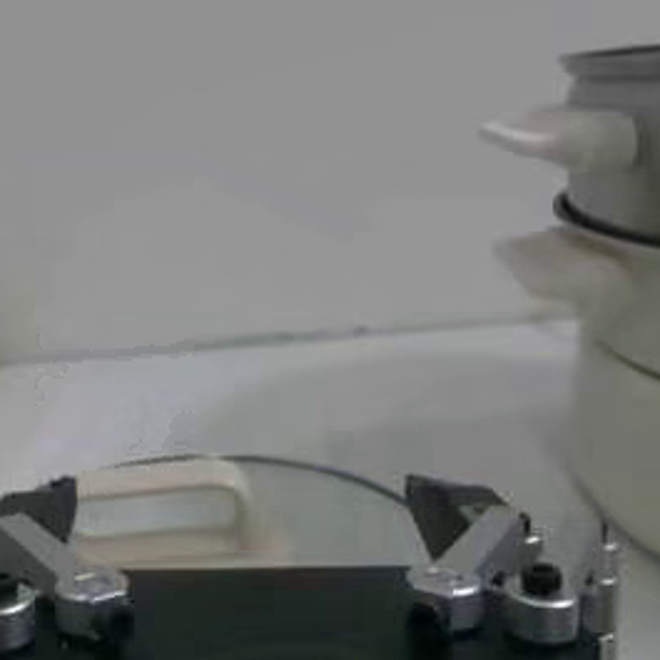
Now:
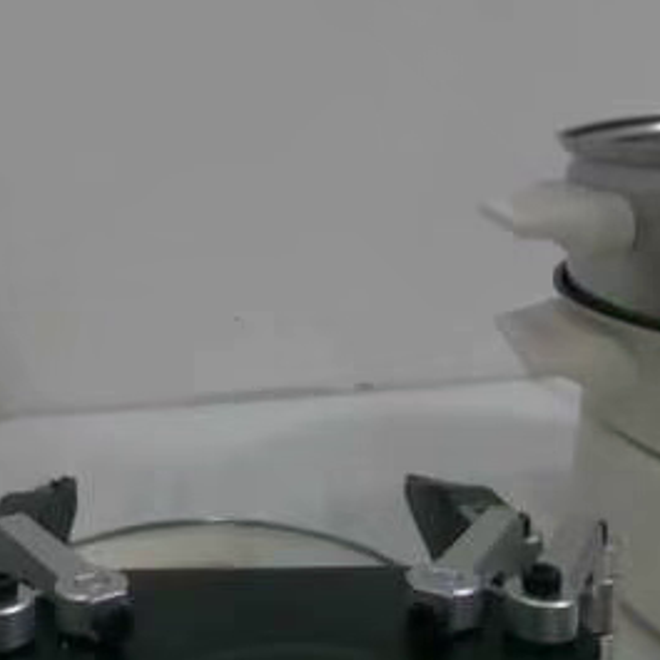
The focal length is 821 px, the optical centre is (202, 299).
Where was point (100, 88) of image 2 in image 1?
[93, 29]
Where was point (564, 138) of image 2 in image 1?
[565, 60]
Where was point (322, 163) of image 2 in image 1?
[319, 105]
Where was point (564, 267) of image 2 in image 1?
[564, 196]
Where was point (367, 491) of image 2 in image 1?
[364, 430]
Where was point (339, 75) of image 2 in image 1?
[337, 15]
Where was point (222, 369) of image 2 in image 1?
[219, 316]
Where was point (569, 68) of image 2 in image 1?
[570, 6]
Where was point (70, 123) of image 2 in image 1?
[63, 65]
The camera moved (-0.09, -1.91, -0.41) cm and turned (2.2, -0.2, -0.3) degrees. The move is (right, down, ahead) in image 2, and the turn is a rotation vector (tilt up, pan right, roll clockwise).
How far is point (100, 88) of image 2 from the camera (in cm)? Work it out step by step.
In image 1: (93, 29)
Lens distortion: small
With the camera's turn undone = (93, 29) rotated by (-2.2, 0.2, 0.3) degrees = (98, 63)
Shift in y = 63 - 88 = -25 px
Pixels from centre = 63 - 299 = -236 px
Depth = (focal length * move down - pixels from centre * move ahead) / shift = (821 * (-1.91) - (-236) * (-0.41)) / (-25) = (-1568.11 - 96.76) / (-25) = -1664.87 / (-25) = 66.6 cm
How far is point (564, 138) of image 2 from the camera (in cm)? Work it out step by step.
In image 1: (565, 60)
Lens distortion: small
With the camera's turn undone = (565, 60) rotated by (-2.2, 0.2, 0.3) degrees = (566, 95)
Shift in y = 95 - 138 = -43 px
Pixels from centre = 95 - 299 = -204 px
Depth = (focal length * move down - pixels from centre * move ahead) / shift = (821 * (-1.91) - (-204) * (-0.41)) / (-43) = (-1568.11 - 83.64) / (-43) = -1651.75 / (-43) = 38.4 cm
